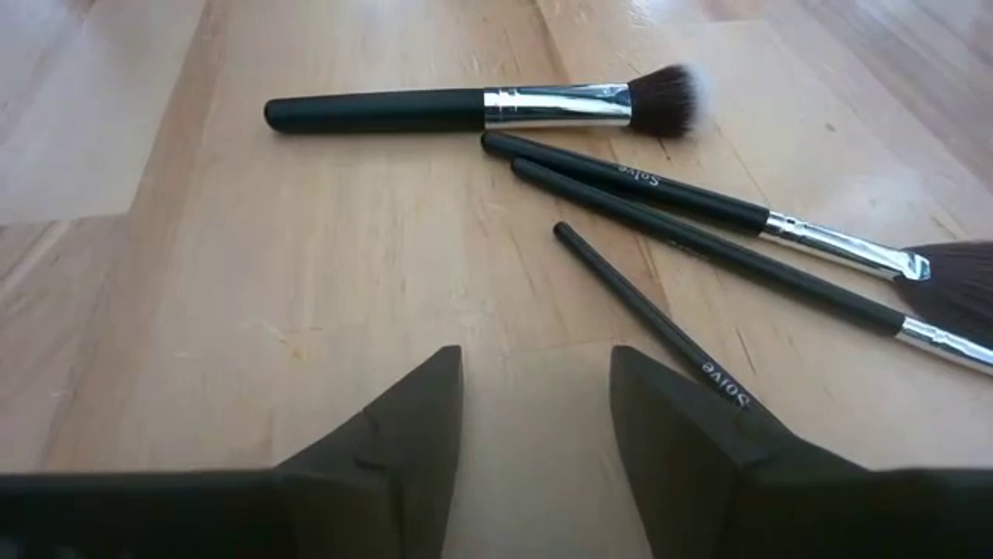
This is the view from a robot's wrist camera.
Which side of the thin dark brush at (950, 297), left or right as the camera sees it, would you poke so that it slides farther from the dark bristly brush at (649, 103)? left
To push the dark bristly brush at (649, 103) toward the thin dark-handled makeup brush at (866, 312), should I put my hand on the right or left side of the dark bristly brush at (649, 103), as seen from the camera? left
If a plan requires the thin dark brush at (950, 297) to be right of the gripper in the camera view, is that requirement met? yes
